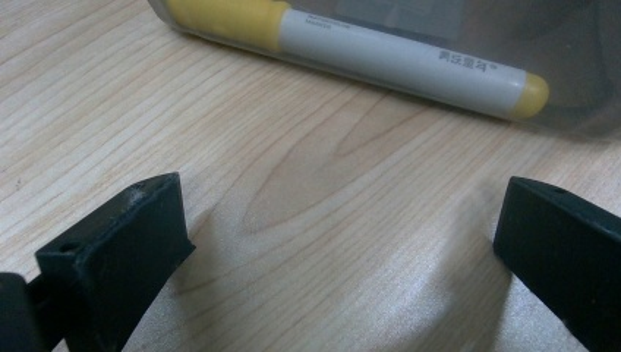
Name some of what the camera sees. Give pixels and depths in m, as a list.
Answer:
- yellow-capped marker (352, 44): 0.108 m

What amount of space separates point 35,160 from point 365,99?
0.392 feet

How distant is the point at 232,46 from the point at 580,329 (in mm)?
134

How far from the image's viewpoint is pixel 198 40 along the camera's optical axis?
13.4cm

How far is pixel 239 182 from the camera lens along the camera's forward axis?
4.22 inches

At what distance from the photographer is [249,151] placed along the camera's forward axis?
112 mm

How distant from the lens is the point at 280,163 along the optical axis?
0.363 ft

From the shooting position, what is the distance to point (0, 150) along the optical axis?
11.1 centimetres

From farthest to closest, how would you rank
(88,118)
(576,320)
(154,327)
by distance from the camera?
1. (88,118)
2. (154,327)
3. (576,320)

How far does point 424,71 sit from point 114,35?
126mm

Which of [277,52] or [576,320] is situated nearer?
[576,320]

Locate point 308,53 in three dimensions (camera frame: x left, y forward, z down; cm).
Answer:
(0.1, 11.3, -4.4)

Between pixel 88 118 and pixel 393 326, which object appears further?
pixel 88 118

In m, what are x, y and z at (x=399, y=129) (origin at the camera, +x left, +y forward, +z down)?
(-0.033, 0.117, -0.017)

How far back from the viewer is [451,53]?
0.107 m

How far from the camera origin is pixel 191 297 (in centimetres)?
9.2

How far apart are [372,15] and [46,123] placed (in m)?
0.135

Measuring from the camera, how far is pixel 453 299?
9.3cm
